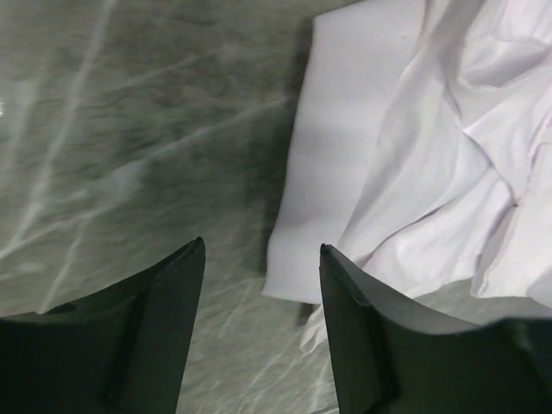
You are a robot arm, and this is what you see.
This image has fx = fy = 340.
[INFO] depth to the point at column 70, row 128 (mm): 122
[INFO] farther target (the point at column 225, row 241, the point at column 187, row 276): point at column 225, row 241
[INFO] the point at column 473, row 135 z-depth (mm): 207
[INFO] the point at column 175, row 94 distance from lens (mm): 132
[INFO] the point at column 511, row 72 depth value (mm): 183
